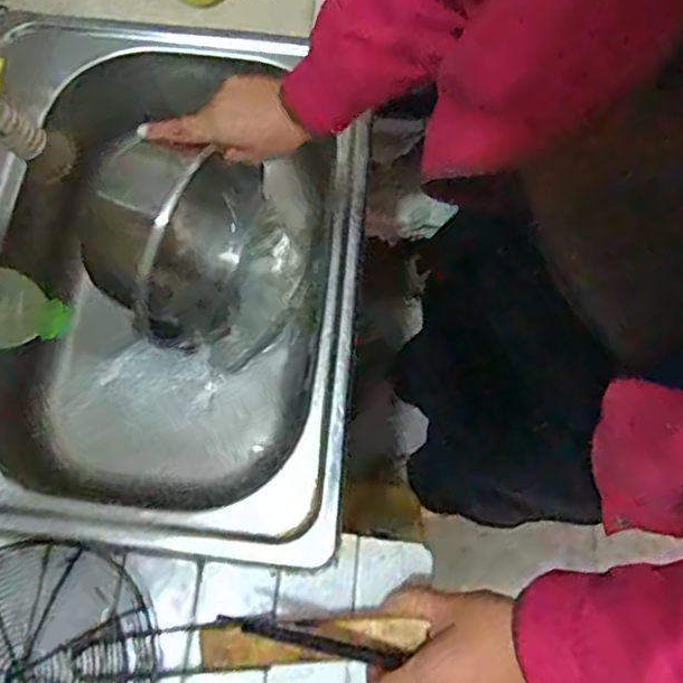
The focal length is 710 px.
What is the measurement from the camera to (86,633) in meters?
0.569

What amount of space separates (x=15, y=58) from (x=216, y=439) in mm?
441

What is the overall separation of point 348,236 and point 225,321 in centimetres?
19.5

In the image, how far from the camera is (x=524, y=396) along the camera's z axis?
1.370m

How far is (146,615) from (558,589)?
30.3 cm

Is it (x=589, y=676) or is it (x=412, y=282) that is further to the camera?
(x=412, y=282)

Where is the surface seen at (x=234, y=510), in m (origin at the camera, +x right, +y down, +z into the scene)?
(-0.088, 0.133, 0.606)

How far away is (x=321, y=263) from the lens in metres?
0.789

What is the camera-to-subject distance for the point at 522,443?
1353mm

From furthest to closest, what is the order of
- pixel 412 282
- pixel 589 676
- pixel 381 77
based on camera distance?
1. pixel 412 282
2. pixel 381 77
3. pixel 589 676

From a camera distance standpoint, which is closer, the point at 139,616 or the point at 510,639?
the point at 510,639

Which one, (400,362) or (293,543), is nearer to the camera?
(293,543)

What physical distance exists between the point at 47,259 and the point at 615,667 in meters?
0.610

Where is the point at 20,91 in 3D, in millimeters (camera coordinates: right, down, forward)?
(-325, -252, 677)

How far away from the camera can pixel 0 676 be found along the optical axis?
1.788 ft

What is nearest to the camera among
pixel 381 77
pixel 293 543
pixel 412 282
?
pixel 381 77

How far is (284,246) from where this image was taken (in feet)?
2.671

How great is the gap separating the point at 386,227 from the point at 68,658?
2.305ft

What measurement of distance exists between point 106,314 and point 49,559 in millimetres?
290

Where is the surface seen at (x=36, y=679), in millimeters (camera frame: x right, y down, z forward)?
(-224, 242, 556)

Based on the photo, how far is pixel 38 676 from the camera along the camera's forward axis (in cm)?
55.7

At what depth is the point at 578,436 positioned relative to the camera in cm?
133.8

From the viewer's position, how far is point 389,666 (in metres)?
0.519
